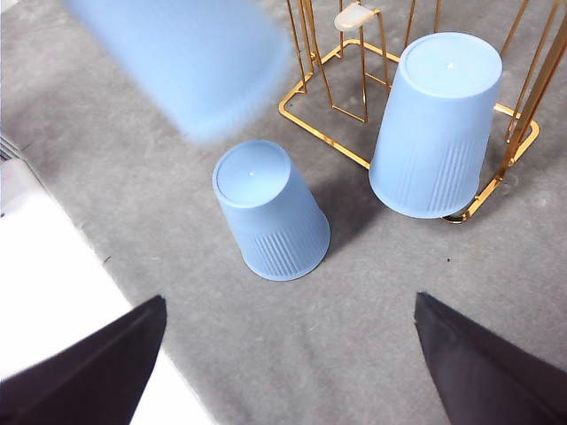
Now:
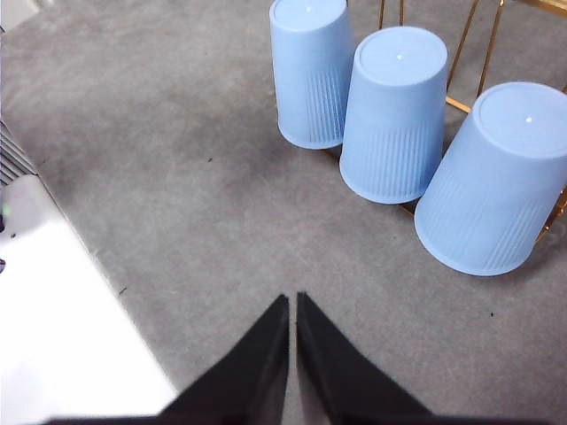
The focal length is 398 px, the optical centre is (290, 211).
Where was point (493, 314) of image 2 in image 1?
[449, 260]
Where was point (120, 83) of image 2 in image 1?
[98, 67]
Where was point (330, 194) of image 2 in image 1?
[300, 160]
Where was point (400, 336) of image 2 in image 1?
[364, 284]
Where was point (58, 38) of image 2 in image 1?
[37, 27]
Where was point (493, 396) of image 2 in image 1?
hidden
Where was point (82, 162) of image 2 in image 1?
[65, 143]
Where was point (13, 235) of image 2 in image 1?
[2, 215]
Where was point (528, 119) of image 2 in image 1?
[450, 65]
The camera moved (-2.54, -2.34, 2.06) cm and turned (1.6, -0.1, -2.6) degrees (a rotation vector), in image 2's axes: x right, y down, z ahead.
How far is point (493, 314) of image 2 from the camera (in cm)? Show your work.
Match in image 1: (449, 260)
Lens distortion: small
Without the rotation = (449, 260) rotated by (-1.6, 0.1, 2.6) degrees = (448, 279)
Disparity in x = 448 - 493 = -45 px
Pixels from centre = 448 - 290 = 158 px
Depth = (focal length * move right - pixels from centre * move ahead) / disparity = (398 * (-2.54) - 158 * 2.06) / (-45) = (-1010.92 - 325.48) / (-45) = -1336.4 / (-45) = 29.7 cm
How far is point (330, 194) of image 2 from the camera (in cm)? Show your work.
Match in image 1: (300, 160)
Lens distortion: small
Without the rotation = (300, 160) rotated by (-1.6, 0.1, 2.6) degrees = (303, 172)
Disparity in x = 303 - 330 = -27 px
Pixels from centre = 303 - 290 = 13 px
Depth = (focal length * move right - pixels from centre * move ahead) / disparity = (398 * (-2.54) - 13 * 2.06) / (-27) = (-1010.92 - 26.78) / (-27) = -1037.7 / (-27) = 38.4 cm
